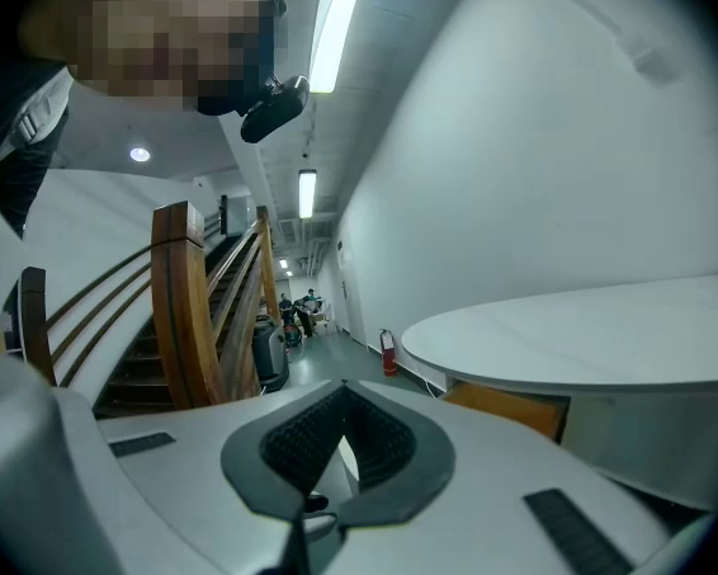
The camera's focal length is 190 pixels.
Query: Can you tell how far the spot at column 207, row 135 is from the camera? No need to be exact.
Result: 2.9 m.
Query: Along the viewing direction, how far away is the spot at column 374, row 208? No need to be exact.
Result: 1.9 m.
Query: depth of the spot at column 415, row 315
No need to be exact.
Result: 1.5 m.
